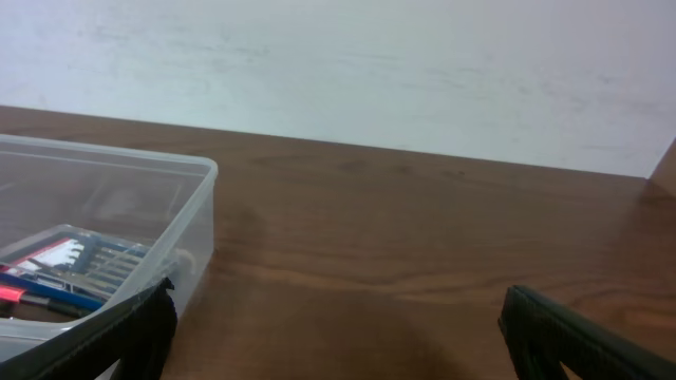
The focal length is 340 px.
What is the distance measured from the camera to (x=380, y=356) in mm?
268

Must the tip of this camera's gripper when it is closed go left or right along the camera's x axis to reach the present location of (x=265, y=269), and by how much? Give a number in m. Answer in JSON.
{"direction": "left", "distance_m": 0.068}

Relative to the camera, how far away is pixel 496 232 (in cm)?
42.8

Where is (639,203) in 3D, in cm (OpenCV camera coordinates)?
(48.2, 2.4, 53.6)

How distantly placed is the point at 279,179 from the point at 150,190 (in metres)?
0.188

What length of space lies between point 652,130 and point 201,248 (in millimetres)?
736

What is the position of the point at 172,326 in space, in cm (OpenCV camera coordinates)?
(-4.6, 4.0, 9.7)

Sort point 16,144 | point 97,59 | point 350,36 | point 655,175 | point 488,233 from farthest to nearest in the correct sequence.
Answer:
point 655,175 > point 97,59 > point 350,36 > point 488,233 > point 16,144

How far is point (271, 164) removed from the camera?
0.526m

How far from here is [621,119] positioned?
57.5cm

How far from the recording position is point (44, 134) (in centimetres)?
53.6

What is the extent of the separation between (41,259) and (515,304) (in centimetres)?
37.3

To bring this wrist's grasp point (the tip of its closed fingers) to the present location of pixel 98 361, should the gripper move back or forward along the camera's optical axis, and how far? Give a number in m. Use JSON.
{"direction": "back", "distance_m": 0.026}

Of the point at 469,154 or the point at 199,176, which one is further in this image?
the point at 469,154

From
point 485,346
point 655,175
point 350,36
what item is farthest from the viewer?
point 655,175

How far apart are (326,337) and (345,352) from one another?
2.0 centimetres

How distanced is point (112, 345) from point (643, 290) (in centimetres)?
48.1

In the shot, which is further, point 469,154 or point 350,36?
point 469,154

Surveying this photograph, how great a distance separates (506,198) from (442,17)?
286mm

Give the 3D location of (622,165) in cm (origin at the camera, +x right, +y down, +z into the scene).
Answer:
(52.3, -4.2, 61.7)

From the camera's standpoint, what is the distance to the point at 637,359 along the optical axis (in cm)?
6.0

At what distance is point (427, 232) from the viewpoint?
41.4cm

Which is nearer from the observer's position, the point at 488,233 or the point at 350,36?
the point at 488,233

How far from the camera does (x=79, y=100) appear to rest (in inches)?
23.62

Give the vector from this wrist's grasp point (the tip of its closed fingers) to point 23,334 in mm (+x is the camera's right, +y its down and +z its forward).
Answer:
(-141, 31, 59)

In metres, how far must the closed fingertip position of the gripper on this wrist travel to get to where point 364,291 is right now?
0.239

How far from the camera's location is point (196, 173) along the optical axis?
31.1cm
